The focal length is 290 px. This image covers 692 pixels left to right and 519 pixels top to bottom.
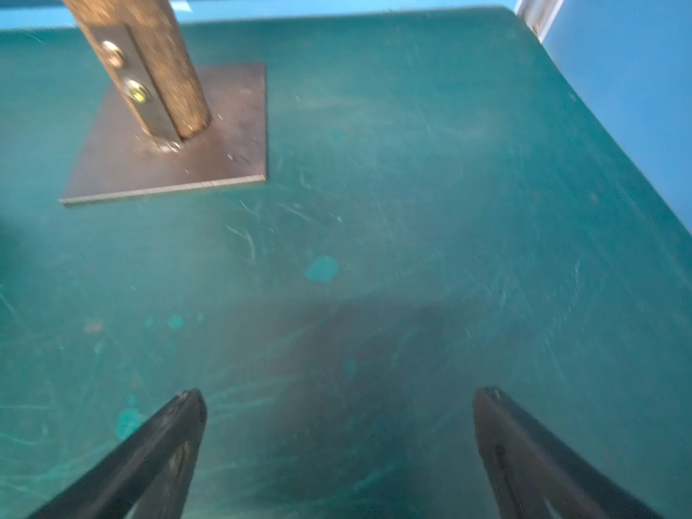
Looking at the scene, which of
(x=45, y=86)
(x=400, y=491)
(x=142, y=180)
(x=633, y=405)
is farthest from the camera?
(x=45, y=86)

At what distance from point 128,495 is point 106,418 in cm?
10.8

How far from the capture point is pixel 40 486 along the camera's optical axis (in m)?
0.127

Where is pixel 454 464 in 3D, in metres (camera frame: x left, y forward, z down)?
(-0.049, 0.140, 0.088)

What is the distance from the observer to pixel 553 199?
0.714 ft

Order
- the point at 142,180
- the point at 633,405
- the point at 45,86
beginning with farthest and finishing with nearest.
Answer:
1. the point at 45,86
2. the point at 142,180
3. the point at 633,405

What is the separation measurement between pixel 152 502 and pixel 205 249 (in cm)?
13.3

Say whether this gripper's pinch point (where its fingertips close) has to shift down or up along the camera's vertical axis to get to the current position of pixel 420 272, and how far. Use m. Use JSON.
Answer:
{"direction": "up", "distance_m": 0.039}

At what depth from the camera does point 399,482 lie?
0.136 m

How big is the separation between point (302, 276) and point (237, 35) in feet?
0.960

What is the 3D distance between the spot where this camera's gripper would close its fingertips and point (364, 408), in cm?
5.8

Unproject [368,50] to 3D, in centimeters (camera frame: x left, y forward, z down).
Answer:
(-2.3, 30.2, -20.7)

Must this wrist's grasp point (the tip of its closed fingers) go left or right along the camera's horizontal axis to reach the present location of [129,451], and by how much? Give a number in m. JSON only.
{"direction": "left", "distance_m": 0.045}

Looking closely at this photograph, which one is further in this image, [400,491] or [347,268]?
[347,268]

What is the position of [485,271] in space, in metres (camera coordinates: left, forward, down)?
(-0.087, 0.187, 0.007)

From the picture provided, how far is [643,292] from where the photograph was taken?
0.186 metres

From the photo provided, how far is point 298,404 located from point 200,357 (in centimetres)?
5.8

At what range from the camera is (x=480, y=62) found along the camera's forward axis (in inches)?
11.76

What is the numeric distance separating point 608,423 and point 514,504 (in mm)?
106

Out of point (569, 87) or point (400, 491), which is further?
point (569, 87)

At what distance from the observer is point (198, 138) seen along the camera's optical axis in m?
0.227

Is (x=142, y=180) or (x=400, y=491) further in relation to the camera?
(x=142, y=180)

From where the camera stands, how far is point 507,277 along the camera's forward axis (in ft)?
0.612

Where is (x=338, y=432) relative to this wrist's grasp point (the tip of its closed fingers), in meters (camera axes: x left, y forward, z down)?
(0.000, 0.046, 0.031)

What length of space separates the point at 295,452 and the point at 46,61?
0.417m

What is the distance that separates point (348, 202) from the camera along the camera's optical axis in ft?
0.684

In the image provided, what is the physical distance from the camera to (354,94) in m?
0.266
